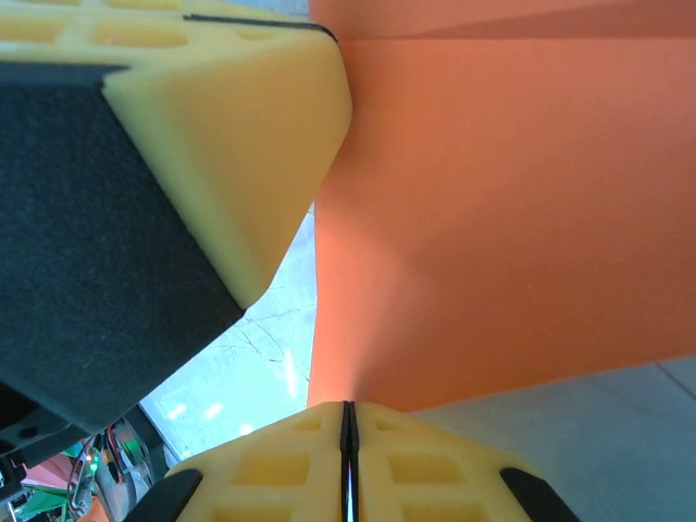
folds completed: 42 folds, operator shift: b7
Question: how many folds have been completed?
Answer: 42 folds

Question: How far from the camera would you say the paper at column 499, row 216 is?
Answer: 0.064 m.

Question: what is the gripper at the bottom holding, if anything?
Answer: looks like nothing, its fingers are closed together

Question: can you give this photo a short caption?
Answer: yellow grippers beside an orange sheet

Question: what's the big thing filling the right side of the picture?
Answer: a smooth orange sheet, maybe paper

